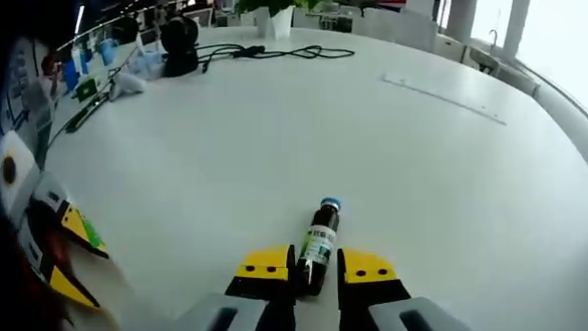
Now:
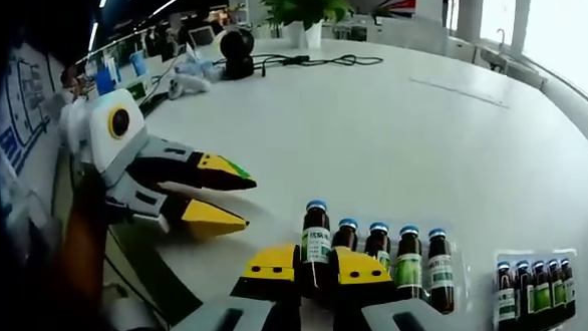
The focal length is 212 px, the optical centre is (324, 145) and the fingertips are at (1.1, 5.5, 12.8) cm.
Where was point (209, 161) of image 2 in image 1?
[69, 217]
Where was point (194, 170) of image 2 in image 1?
[60, 224]
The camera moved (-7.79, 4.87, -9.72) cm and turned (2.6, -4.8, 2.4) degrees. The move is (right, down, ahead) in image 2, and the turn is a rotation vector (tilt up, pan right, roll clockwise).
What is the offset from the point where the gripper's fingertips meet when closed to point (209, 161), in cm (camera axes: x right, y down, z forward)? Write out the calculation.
Same point in image 1: (69, 217)
Lens distortion: too large to triangulate
Estimated depth ≈ 16.8 cm
Right of the camera ≈ -10.2 cm
Down from the camera ≈ 1.5 cm
From the fingertips = (right, down, depth) − fingertips = (-10.2, 1.5, 16.8) − (1.1, 5.5, 12.8) = (-11.3, -4.0, 4.0) cm
Between the fingers? no
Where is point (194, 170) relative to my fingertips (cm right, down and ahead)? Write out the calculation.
Same point in image 1: (60, 224)
Lens distortion: too large to triangulate
Estimated depth ≈ 16.0 cm
Right of the camera ≈ -11.4 cm
Down from the camera ≈ 2.2 cm
From the fingertips = (right, down, depth) − fingertips = (-11.4, 2.2, 16.0) − (1.1, 5.5, 12.8) = (-12.5, -3.3, 3.2) cm
Between the fingers? no
